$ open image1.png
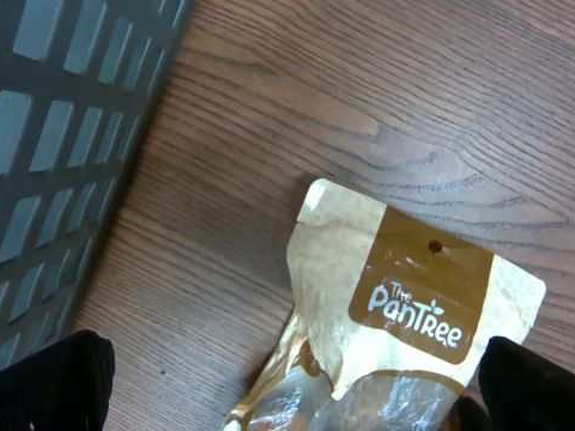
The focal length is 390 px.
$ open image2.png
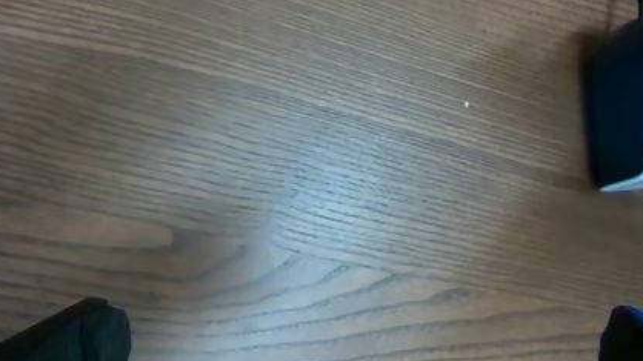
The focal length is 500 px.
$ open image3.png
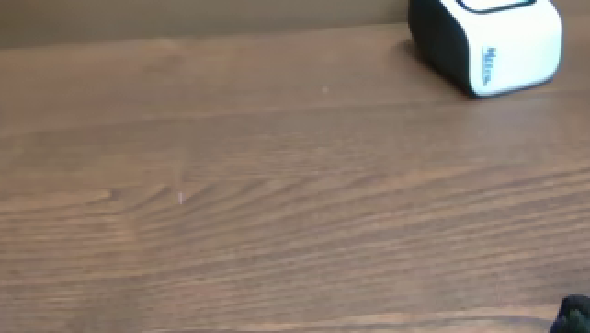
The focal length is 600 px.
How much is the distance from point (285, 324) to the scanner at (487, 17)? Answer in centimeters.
Close to 29.7 cm.

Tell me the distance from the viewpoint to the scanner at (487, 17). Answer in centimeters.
The camera is 46.8 cm from the scanner at (487, 17).

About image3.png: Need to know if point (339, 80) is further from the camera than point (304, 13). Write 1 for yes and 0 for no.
0

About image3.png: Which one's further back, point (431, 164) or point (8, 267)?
Point (431, 164) is the more distant one.

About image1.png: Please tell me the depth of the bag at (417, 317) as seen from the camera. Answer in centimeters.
Roughly 20.7 cm.

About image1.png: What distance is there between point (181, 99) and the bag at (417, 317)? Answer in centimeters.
They're about 19.3 cm apart.

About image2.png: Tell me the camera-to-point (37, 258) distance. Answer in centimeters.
Depth: 26.2 cm.

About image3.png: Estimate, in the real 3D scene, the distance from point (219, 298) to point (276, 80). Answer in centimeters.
That's roughly 25.2 cm.

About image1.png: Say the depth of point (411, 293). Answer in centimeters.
Point (411, 293) sits about 20.9 cm away.

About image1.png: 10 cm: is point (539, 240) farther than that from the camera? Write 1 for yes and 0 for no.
1

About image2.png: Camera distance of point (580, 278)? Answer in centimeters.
I'd say 35.0 cm.

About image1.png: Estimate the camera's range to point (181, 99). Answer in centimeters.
It's 24.9 cm away.

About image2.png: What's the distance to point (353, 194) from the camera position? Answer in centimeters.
Close to 30.7 cm.

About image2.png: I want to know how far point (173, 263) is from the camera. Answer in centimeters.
27.8 cm or so.

